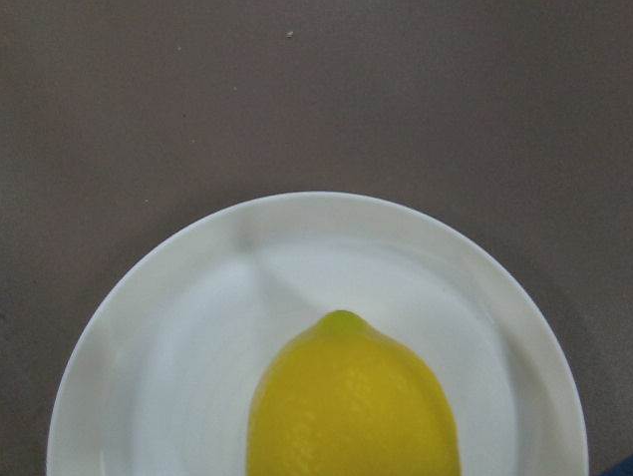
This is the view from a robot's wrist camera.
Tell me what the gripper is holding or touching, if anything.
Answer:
No gripper can be made out in the photo, and nothing is seen being held or touched by one.
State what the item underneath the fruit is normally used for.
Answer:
It is a plate, which is normally used for serving or holding food.
Tell me how far it is between the lemon at (352, 408) and the plate at (198, 299). I need it in cm. Tell me briefly.
Answer:
approx 7.7 cm
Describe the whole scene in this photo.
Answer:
A yellow lemon with a greenish tip sits on a round white plate, and both are cut off by the bottom edge of the photo. The plate rests on a plain grey-brown surface with a few tiny specks on it. A small bit of something dark blue shows in the bottom right corner.
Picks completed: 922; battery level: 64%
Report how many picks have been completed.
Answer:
922 picks
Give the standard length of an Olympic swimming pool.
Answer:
An Olympic swimming pool is 50 metres long.
